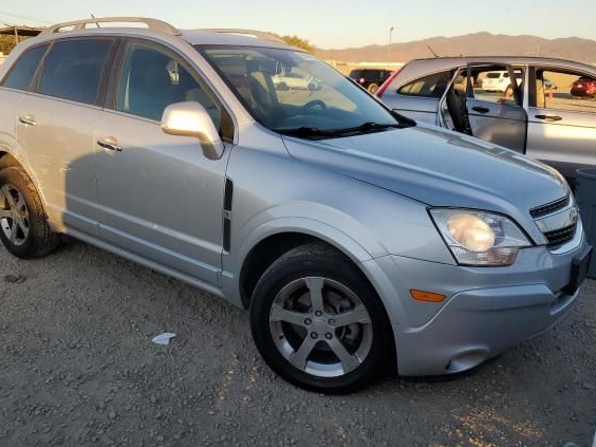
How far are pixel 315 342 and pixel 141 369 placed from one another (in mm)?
998

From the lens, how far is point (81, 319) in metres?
3.46

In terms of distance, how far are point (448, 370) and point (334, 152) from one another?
46.3 inches

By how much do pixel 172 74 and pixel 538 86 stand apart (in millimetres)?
4692

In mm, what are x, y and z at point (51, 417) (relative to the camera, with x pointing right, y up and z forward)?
(-1162, -915, 2508)

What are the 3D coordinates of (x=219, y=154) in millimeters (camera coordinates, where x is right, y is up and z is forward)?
(-428, 374, 2878)

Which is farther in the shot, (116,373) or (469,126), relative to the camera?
(469,126)

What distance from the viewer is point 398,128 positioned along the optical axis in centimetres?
356

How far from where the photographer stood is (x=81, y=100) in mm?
3677

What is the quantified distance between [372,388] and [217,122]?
170 cm

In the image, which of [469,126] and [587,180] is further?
[469,126]

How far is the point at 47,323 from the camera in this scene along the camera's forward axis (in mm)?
3387

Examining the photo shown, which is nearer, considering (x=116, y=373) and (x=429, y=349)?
(x=429, y=349)

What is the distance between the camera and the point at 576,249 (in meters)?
2.72

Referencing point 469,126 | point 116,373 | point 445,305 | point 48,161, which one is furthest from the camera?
point 469,126

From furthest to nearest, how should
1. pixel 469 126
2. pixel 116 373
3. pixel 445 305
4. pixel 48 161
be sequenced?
1. pixel 469 126
2. pixel 48 161
3. pixel 116 373
4. pixel 445 305

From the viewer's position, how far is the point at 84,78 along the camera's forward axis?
12.3ft

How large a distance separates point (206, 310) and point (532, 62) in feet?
15.8

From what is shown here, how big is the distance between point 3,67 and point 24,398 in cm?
309

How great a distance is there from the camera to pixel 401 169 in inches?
102

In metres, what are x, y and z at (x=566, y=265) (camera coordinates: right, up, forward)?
(1.29, -0.20, 2.58)

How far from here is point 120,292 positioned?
12.7 feet

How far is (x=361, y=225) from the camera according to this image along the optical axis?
2.41 metres
